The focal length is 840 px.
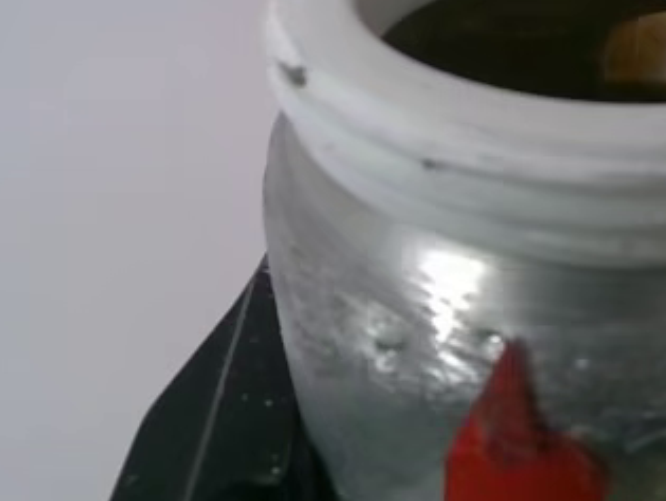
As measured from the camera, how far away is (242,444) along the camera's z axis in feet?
0.206

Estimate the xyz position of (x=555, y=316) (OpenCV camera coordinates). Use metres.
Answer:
(0.014, 0.004, 0.052)

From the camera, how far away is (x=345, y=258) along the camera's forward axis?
0.184ft

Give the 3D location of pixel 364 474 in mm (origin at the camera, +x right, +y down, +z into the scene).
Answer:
(2, 16, 61)

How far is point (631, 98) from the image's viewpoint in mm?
66

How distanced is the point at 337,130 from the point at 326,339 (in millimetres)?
15

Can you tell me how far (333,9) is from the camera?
0.057 meters

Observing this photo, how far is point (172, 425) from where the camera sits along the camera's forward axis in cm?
6.5

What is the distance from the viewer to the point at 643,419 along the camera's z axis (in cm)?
5.3

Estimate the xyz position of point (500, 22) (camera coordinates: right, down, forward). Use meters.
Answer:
(0.014, -0.019, 0.066)

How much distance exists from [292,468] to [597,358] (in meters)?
0.024

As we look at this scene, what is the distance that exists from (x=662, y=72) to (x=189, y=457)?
0.047 meters

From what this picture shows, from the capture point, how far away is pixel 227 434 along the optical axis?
63mm

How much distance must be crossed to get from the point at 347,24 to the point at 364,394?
0.99 inches

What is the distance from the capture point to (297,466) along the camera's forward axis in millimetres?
63

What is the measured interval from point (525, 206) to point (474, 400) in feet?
0.044

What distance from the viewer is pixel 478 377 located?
5.4cm
